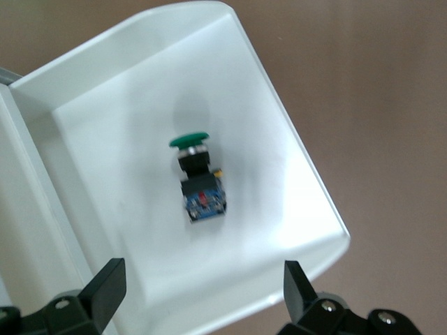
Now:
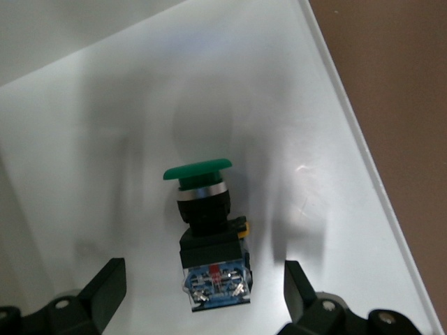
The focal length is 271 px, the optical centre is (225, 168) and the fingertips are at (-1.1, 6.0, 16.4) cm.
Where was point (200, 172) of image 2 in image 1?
[189, 140]
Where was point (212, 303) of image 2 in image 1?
[202, 217]
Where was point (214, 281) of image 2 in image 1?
[202, 203]
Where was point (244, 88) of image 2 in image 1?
[215, 91]
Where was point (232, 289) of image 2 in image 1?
[213, 207]
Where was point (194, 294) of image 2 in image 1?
[191, 213]
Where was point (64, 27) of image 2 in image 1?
[116, 60]
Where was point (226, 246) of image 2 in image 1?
[207, 180]
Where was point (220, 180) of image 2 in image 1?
[202, 144]
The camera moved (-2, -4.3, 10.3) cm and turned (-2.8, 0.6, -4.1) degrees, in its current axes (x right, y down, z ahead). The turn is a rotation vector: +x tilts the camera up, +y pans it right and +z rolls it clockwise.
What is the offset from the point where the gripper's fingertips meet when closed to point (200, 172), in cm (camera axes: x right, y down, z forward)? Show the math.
In image 1: (189, 140)
Lens distortion: small
With the camera's turn undone = (189, 140) rotated by (2.8, -0.6, 4.1) degrees = (188, 124)
Shift in y = 124 - 172 = -48 px
Pixels from centre = 124 - 168 = -44 px
Depth = (focal length * move down - pixels from centre * move ahead) / shift = (271 * (-4.3) - (-44) * 10.3) / (-48) = (-1165.3 - (-453.2)) / (-48) = -712.1 / (-48) = 14.8 cm
Right of the camera = (x - centre x) * depth / focal length = (200 - 225) * 14.8 / 271 = -1.4 cm
Down from the camera = (y - centre y) * depth / focal length = (172 - 168) * 14.8 / 271 = 0.2 cm
Offset = (right, down, depth) - fingertips = (-1.4, 0.2, 14.8) - (-1.1, 6.0, 16.4) = (-0.3, -5.8, -1.6) cm
Between the fingers? no
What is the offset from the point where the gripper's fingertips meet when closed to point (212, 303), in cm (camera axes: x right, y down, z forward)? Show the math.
In image 1: (202, 217)
Lens distortion: small
With the camera's turn undone = (202, 217) rotated by (2.8, -0.6, 4.1) degrees = (196, 202)
Shift in y = 202 - 303 = -101 px
Pixels from centre = 202 - 168 = 34 px
Depth = (focal length * move down - pixels from centre * move ahead) / shift = (271 * (-4.3) - 34 * 10.3) / (-101) = (-1165.3 - 350.2) / (-101) = -1515.5 / (-101) = 15.0 cm
Right of the camera = (x - centre x) * depth / focal length = (212 - 225) * 15.0 / 271 = -0.7 cm
Down from the camera = (y - centre y) * depth / focal length = (303 - 168) * 15.0 / 271 = 7.5 cm
Offset = (right, down, depth) - fingertips = (-0.7, 7.5, 15.0) - (-1.1, 6.0, 16.4) = (0.4, 1.5, -1.4) cm
Between the fingers? maybe
